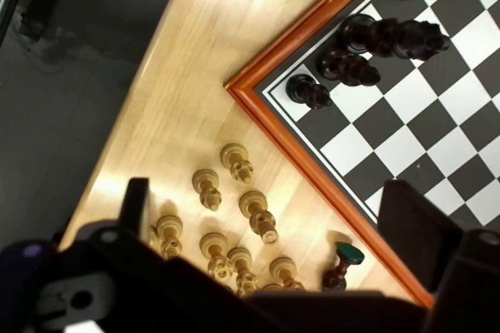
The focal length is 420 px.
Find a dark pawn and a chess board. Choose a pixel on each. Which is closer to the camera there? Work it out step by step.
Dark pawn: at (345, 68), depth ≈ 34.6 cm
Chess board: at (447, 130), depth ≈ 42.3 cm
Depths: 34.6 < 42.3
Closer to the camera: dark pawn
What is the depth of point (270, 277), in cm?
48.5
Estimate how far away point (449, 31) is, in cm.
39.4
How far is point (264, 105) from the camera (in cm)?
40.7
